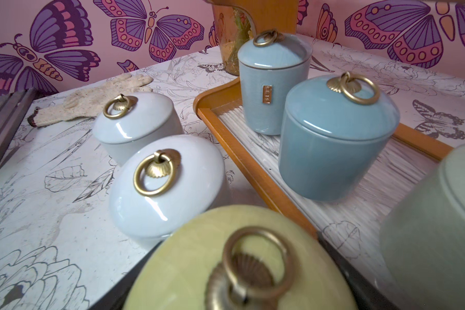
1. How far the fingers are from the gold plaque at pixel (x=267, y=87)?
Looks like 14.4 centimeters.
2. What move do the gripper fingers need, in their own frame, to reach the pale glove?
It's 31.0 centimeters to the left, 1.7 centimeters up and 28.0 centimeters forward.
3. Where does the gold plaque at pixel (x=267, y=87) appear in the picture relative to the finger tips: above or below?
The gold plaque at pixel (x=267, y=87) appears above the finger tips in the picture.
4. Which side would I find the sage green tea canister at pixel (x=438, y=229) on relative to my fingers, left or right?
For the sage green tea canister at pixel (x=438, y=229), it's right.
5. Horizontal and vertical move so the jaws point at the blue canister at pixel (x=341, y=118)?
Just 6.2 centimeters to the right and 5.7 centimeters up.
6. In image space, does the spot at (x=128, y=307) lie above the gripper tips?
No.
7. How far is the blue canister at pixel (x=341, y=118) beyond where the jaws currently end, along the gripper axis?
Around 4.4 centimeters forward.
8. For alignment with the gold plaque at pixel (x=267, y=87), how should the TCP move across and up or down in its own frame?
The sideways and vertical offset from the gripper's axis to the gold plaque at pixel (x=267, y=87) is 2.5 centimeters to the right and 6.3 centimeters up.
